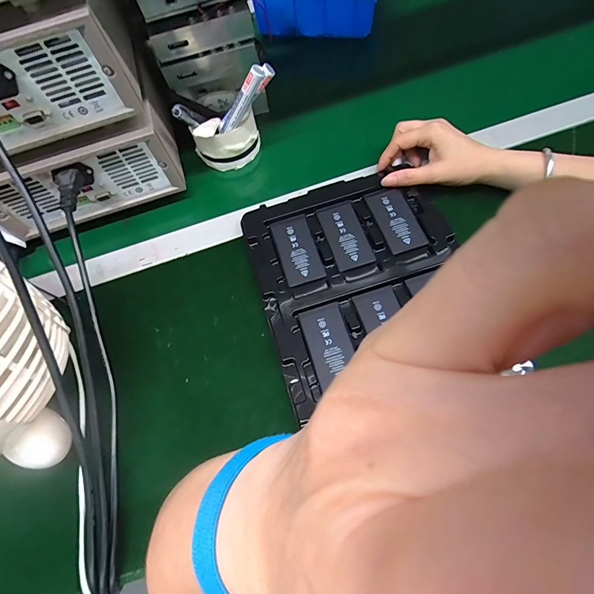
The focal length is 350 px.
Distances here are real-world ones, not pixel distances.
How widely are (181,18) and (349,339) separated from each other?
40.1cm

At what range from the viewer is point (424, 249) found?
376 mm

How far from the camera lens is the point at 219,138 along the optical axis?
0.42 meters

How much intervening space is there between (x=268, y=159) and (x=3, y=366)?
560mm

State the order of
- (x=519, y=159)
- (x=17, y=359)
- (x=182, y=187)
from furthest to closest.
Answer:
(x=182, y=187)
(x=519, y=159)
(x=17, y=359)

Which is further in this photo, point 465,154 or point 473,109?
point 473,109

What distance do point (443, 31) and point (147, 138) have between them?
0.71 metres

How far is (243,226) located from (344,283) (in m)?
0.14

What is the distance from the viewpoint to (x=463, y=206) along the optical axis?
0.40m

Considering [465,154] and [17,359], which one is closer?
[17,359]

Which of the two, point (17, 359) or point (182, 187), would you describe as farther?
point (182, 187)

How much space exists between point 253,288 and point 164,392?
5.50 inches

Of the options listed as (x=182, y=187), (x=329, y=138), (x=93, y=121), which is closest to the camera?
(x=93, y=121)

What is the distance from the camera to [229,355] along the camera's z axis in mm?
362

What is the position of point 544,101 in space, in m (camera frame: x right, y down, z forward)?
(0.751, -0.593, 1.053)

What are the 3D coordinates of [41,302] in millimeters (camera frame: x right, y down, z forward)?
(-210, 4, 284)

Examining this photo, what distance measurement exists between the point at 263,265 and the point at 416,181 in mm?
198

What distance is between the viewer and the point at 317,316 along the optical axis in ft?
1.17

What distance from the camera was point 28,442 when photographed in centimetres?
29.6

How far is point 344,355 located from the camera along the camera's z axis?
0.34 m

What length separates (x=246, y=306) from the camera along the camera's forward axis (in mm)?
377

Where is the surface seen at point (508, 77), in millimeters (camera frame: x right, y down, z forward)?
(551, -571, 904)

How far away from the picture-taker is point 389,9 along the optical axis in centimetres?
72.7
